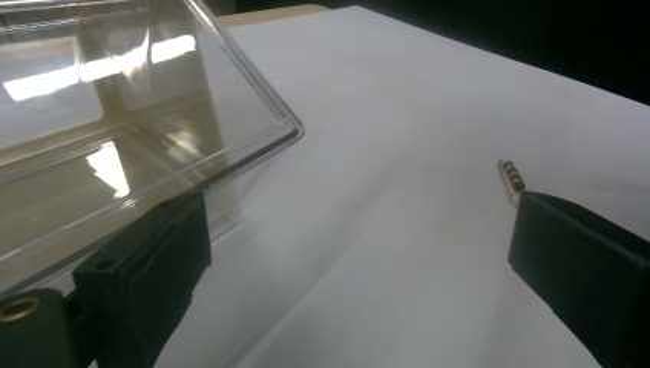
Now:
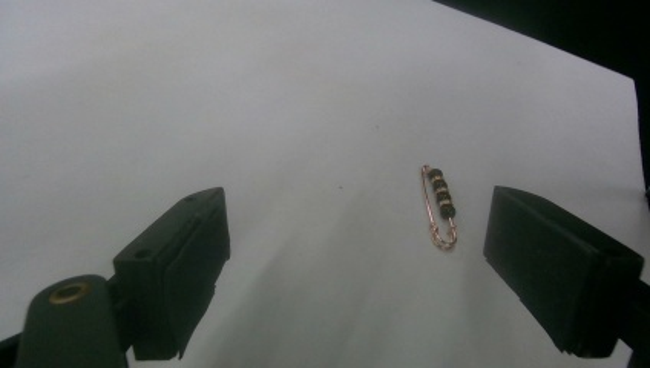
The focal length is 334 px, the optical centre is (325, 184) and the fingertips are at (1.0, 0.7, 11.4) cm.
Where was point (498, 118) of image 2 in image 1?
[554, 136]
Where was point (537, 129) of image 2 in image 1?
[585, 145]
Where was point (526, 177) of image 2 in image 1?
[578, 176]
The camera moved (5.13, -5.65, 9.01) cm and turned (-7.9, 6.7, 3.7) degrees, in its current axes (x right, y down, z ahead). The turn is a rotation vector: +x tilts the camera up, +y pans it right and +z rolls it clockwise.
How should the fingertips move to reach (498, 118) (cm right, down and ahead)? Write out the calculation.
Match in image 1: (554, 136)
Lens distortion: small
With the camera's turn undone = (554, 136) rotated by (7.9, -6.7, -3.7) degrees = (502, 80)
Shift in y = 80 - 118 = -38 px
Pixels from centre = 80 - 184 = -104 px
Depth = (focal length × move down - pixels from centre × move ahead) / shift = (334 × (-5.65) - (-104) × 9.01) / (-38) = (-1887.1 - (-937.04)) / (-38) = -950.06 / (-38) = 25.0 cm
Right of the camera ≈ 13.1 cm
Down from the camera ≈ -5.0 cm
Offset = (right, down, depth) - fingertips = (13.1, -5.0, 25.0) - (1.0, 0.7, 11.4) = (12.1, -5.7, 13.6) cm
Between the fingers? no
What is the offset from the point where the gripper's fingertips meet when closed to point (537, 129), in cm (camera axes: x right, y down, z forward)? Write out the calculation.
Match in image 1: (585, 145)
Lens distortion: small
With the camera's turn undone = (585, 145) rotated by (7.9, -6.7, -3.7) degrees = (529, 87)
Shift in y = 87 - 129 = -42 px
Pixels from centre = 87 - 184 = -97 px
Depth = (focal length × move down - pixels from centre × move ahead) / shift = (334 × (-5.65) - (-97) × 9.01) / (-42) = (-1887.1 - (-873.97)) / (-42) = -1013.13 / (-42) = 24.1 cm
Right of the camera ≈ 15.5 cm
Down from the camera ≈ -4.0 cm
Offset = (right, down, depth) - fingertips = (15.5, -4.0, 24.1) - (1.0, 0.7, 11.4) = (14.5, -4.7, 12.7) cm
Between the fingers? no
